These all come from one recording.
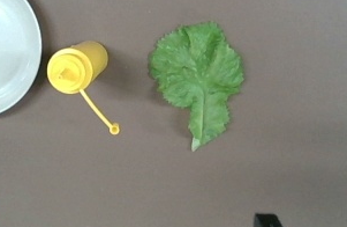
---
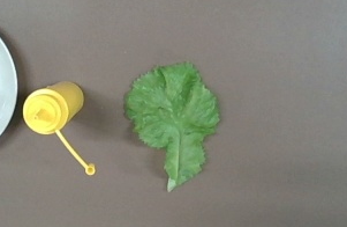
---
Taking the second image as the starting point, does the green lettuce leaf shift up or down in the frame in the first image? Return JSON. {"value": "up"}
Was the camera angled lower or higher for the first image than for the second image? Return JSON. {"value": "lower"}
